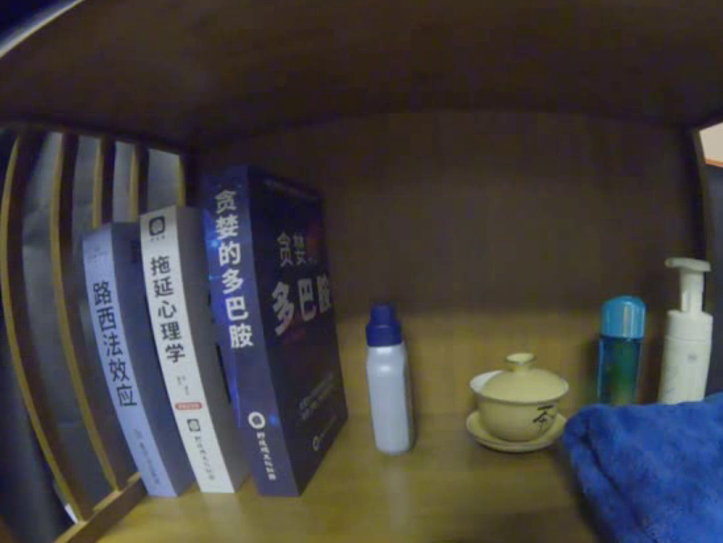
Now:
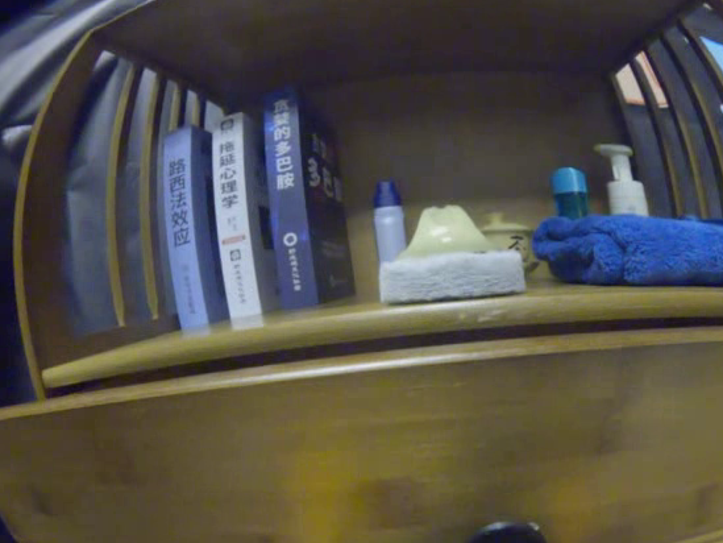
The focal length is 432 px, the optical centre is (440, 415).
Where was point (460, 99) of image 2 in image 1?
[490, 156]
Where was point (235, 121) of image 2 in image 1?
[167, 222]
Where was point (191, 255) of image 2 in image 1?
[141, 419]
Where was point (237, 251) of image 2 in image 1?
[195, 420]
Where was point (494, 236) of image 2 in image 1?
[516, 411]
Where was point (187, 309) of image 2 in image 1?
[151, 478]
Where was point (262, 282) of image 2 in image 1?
[231, 461]
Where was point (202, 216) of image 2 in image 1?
[145, 366]
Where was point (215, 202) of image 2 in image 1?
[158, 348]
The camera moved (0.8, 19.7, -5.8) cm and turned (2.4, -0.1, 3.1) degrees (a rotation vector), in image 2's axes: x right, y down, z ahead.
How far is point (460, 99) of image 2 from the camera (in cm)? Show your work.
In image 1: (490, 156)
Lens distortion: too large to triangulate
Estimated depth ≈ 41.0 cm
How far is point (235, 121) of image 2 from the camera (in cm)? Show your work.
In image 1: (167, 222)
Lens distortion: too large to triangulate
Estimated depth ≈ 28.3 cm
